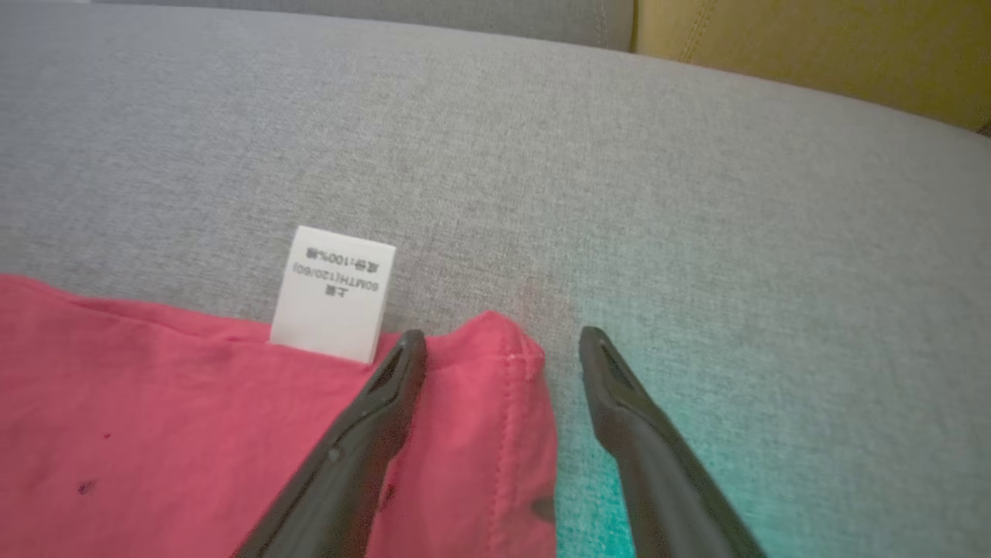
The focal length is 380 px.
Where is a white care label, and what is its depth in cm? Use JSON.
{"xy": [338, 268], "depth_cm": 9.8}
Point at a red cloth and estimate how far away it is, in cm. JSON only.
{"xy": [166, 413], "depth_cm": 9.4}
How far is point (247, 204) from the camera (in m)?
0.130
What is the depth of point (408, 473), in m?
0.088
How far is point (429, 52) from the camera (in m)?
0.187
